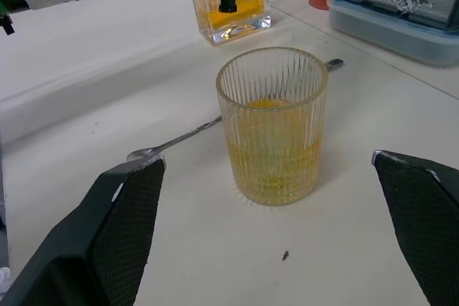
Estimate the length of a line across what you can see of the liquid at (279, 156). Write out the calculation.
True size ≈ 6.2 cm
Opposite edges: (231, 161), (319, 153)
Apparent size = √((319 − 231)² + (161 − 153)²) = 88 px
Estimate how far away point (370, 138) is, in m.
0.266
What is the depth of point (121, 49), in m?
0.418
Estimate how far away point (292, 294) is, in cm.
18.6
